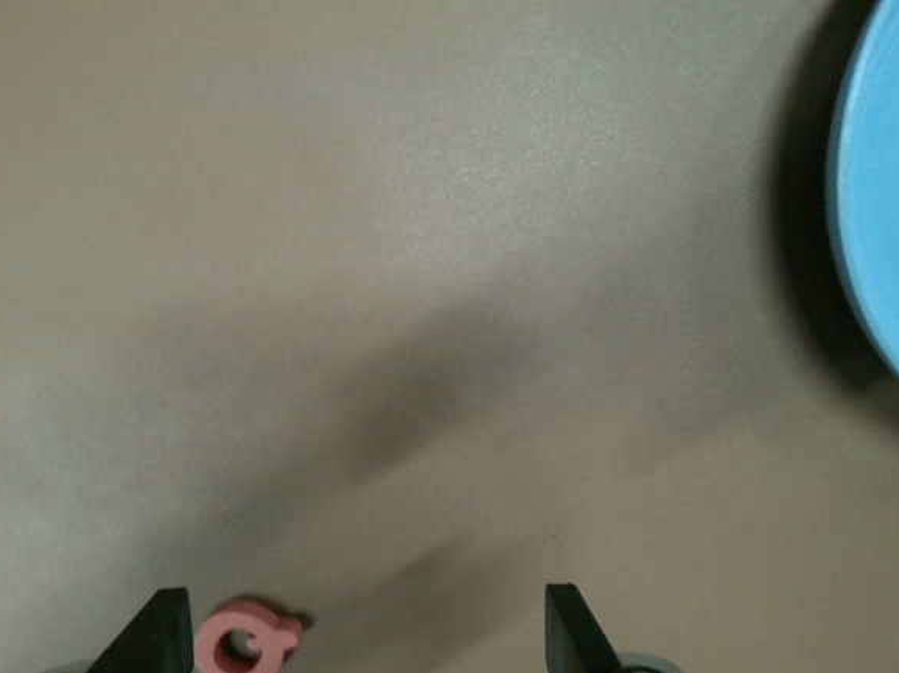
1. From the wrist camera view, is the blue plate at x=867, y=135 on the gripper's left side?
no
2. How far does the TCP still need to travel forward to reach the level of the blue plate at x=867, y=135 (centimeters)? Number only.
4.0
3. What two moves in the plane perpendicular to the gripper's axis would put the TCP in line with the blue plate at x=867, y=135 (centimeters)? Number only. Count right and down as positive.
15.7, -13.2
